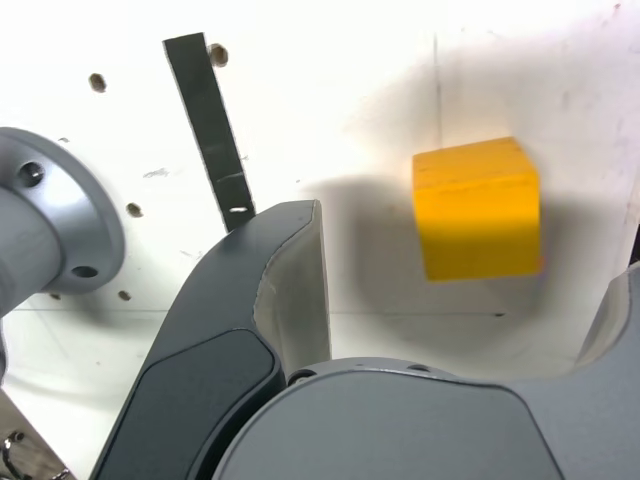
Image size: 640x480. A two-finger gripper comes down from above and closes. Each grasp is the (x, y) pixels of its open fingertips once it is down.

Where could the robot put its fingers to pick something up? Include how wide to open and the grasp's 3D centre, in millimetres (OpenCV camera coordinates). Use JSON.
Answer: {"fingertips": [[391, 209], [551, 184]], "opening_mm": 62, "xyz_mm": [62, -18, 161]}

